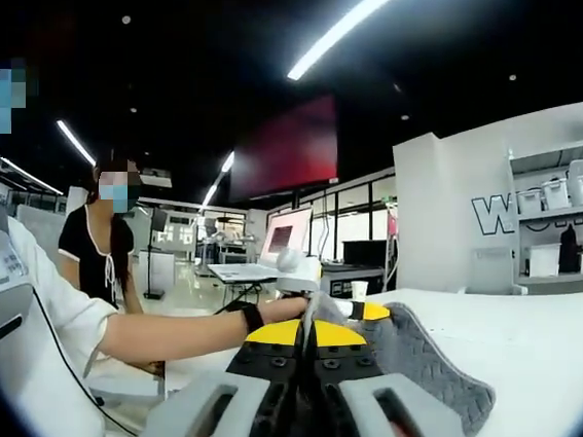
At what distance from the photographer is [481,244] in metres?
1.788

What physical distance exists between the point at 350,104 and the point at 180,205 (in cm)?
547.5

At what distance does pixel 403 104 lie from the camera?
86.28 inches

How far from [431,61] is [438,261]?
2302 mm

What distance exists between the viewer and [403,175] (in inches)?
106.09

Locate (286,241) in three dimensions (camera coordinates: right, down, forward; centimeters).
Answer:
(-2.0, 8.7, 83.5)

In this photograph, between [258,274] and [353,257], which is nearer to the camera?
[258,274]

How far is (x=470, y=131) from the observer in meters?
1.953

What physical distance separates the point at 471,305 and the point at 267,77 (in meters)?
2.707

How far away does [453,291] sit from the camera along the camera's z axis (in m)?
1.900

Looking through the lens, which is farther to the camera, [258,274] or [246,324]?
[258,274]

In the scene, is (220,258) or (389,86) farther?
(220,258)

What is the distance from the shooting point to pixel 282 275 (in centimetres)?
34.2

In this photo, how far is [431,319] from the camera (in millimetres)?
510

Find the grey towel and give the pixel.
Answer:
[427,361]

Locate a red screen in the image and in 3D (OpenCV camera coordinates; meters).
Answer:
(283, 150), at (-0.033, -0.264, 0.817)

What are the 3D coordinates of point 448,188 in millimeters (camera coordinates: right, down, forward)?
(1946, -382, 2163)

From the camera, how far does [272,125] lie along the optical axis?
89.5 cm

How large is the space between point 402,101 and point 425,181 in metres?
1.077
